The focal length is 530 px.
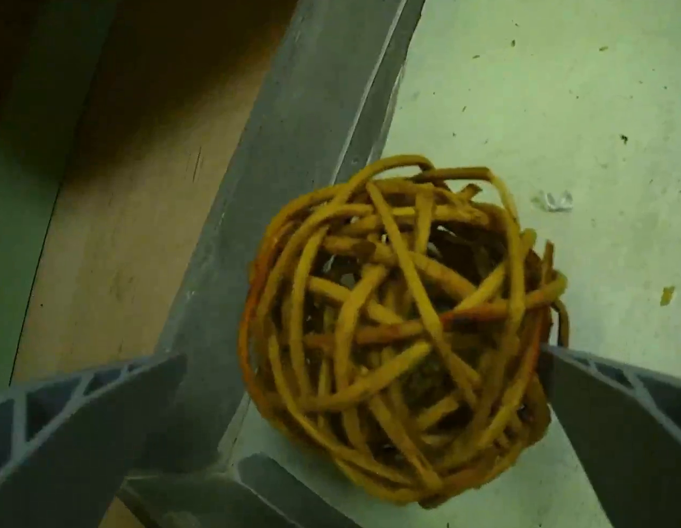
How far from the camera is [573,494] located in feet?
0.443

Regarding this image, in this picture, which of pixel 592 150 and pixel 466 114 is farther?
pixel 466 114

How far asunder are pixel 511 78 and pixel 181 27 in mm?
231

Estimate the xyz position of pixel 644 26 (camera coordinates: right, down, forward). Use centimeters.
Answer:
(9.8, -7.5, 15.2)

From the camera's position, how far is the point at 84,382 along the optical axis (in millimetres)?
88

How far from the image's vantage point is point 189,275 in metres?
0.171

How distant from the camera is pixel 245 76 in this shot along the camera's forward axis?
0.265 metres

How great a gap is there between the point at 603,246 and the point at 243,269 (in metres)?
0.114

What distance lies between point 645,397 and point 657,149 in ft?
0.315

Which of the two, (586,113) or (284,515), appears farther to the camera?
(284,515)

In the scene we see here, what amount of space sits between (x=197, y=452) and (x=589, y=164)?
163 mm

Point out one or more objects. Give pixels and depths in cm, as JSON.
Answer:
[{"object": "rattan ball", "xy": [401, 328], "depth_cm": 9.5}]

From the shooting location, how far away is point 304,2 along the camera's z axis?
179mm

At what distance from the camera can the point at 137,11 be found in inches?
14.01

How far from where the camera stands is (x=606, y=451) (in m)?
0.085

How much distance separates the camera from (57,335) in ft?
1.003

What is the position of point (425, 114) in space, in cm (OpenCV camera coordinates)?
(3.2, -5.5, 19.1)

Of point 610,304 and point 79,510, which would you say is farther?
point 610,304
